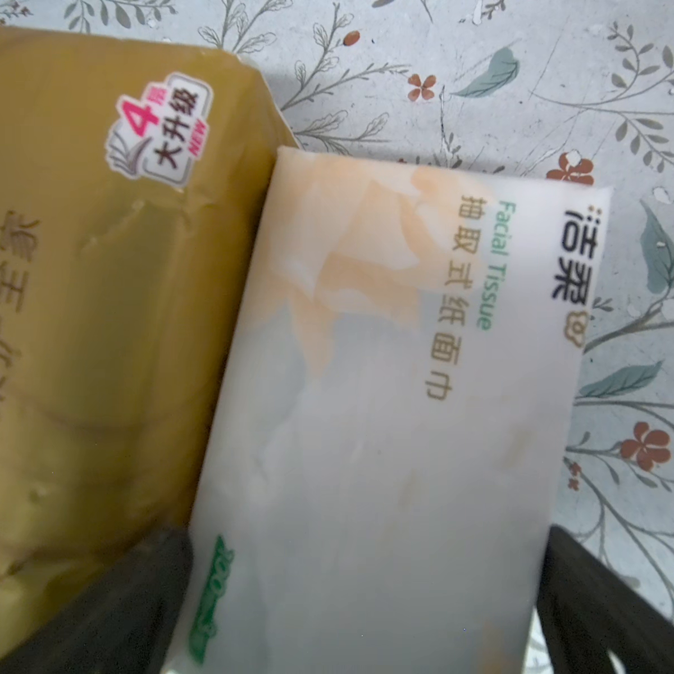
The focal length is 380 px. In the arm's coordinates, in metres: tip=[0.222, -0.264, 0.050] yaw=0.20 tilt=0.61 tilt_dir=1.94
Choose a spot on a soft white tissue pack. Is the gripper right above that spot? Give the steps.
Soft white tissue pack: pixel (379, 361)
Going straight down, the gripper lands at: (382, 497)
Error right in the image ≈ 0.004 m
Error up in the image ≈ 0.043 m
Image right, in the arm's axes = (cos(yaw), sin(yaw)) = (cos(0.20), sin(0.20)) = (0.980, 0.199)
Image up, in the arm's axes = (-sin(yaw), cos(yaw)) = (-0.199, 0.980)
Move = error right × image right + error up × image up = 0.004 × (0.980, 0.199) + 0.043 × (-0.199, 0.980) = (-0.005, 0.043) m
Goal = tip + move = (0.222, -0.264) + (-0.005, 0.043) = (0.217, -0.221) m
Distance to move = √((-0.005)² + 0.043²) = 0.043 m
Lined up (within 0.02 m)? 0.043 ≥ 0.02, so no
